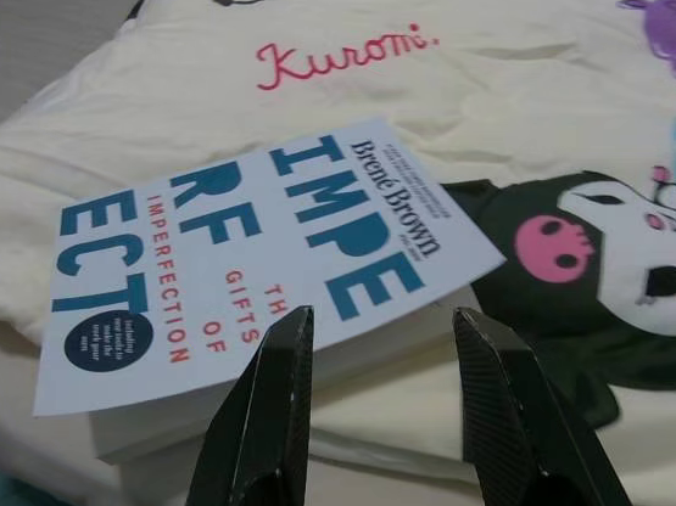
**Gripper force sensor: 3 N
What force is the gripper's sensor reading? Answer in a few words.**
3 N

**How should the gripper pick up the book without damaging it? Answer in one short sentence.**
Grip the cover and pages together so the loose front cover doesn't bend or tear.

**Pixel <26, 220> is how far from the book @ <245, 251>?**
approximately 133 mm

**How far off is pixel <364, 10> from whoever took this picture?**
approximately 390 mm

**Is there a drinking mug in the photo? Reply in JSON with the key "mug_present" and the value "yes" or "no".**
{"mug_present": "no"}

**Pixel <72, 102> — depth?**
approximately 327 mm

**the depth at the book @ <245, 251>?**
approximately 244 mm

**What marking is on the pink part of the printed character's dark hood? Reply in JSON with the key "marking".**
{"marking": "skull"}

